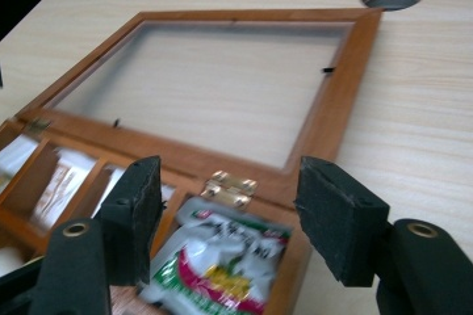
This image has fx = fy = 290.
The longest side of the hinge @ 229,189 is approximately 25 millimeters.
